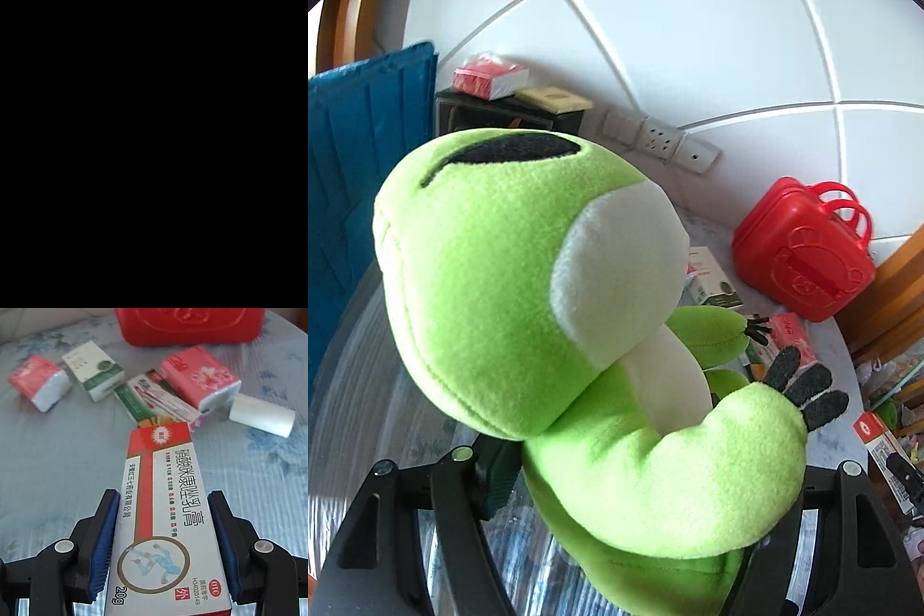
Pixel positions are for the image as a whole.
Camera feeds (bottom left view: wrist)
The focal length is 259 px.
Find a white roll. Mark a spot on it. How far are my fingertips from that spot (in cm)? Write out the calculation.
Where the fingertips would meet: at (166, 502), depth ≈ 12.9 cm
White roll: at (262, 415), depth ≈ 36.6 cm
Ahead = object depth - fingertip depth = 36.6 - 12.9 = 23.7 cm
Right of the fingertips ≈ 14.5 cm
Down from the fingertips ≈ -6.0 cm
Distance = √(ahead² + right² + down²) = √(23.7² + 14.5² + (-6.0)²) = 28.4 cm
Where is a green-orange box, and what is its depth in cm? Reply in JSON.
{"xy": [157, 403], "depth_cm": 39.9}
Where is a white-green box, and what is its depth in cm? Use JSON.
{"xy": [94, 369], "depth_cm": 45.5}
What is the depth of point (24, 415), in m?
0.457
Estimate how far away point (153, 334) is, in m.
0.471
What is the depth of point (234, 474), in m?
0.357
